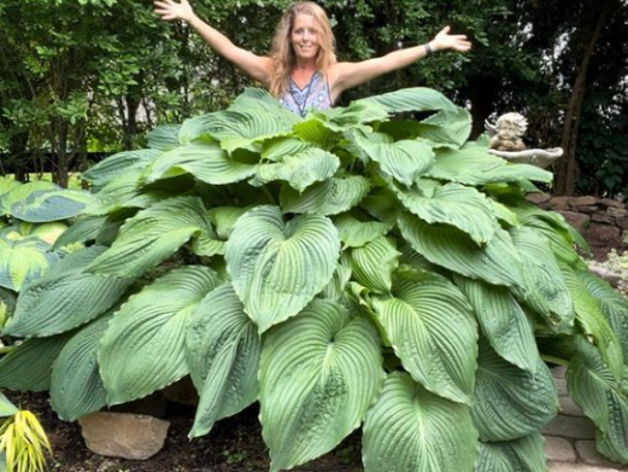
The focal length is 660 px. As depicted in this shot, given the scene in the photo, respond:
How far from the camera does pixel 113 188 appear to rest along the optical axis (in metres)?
2.35

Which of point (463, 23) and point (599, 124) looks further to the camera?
point (599, 124)

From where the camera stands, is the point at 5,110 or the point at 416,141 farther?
the point at 5,110

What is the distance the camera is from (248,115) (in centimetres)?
248

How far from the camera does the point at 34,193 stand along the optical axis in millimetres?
2926

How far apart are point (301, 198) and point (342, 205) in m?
0.14

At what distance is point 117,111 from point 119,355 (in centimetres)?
274

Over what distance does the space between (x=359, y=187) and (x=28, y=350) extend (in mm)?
1208

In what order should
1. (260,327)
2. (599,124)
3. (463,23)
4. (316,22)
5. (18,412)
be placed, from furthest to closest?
(599,124) → (463,23) → (316,22) → (18,412) → (260,327)

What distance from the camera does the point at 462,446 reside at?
1740 millimetres

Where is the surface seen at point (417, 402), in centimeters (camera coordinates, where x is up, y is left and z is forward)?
(-46, -28, 181)

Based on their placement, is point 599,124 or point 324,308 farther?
point 599,124

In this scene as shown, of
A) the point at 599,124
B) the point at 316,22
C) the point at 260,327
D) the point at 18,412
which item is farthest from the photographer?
the point at 599,124

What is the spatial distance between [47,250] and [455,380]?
164 cm

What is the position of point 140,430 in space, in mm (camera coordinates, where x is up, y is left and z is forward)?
(-616, 551, 2087)

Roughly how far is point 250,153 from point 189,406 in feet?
3.04

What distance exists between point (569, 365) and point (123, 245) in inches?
59.0

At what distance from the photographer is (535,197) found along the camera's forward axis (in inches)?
232

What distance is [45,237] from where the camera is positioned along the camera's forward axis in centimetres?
271

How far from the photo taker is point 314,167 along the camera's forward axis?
2.06m

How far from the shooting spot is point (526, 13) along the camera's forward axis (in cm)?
622

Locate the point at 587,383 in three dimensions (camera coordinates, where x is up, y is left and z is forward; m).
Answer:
(-0.48, -0.89, 2.16)

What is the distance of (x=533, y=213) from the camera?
2.56 m
